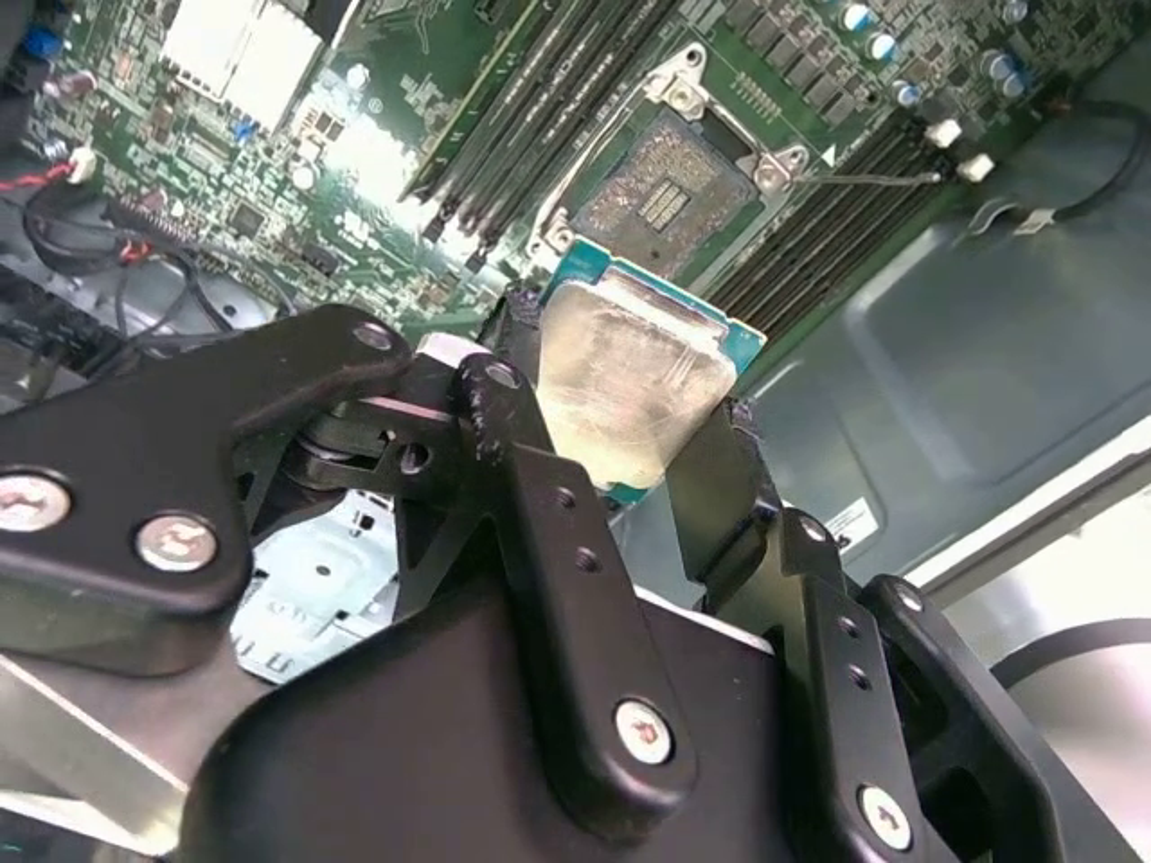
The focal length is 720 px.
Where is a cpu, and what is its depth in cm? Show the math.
Position in the image: (632, 387)
Endpoints: (539, 318), (700, 425)
Apparent size = √((700 − 539)² + (425 − 318)²) = 193 px
Actual size ≈ 4.2 cm
Depth = focal length × actual size ÷ apparent size = 720 × 4.2 ÷ 193 = 15.7 cm
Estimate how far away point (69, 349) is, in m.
0.257
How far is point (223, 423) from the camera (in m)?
0.074
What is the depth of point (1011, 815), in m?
0.085
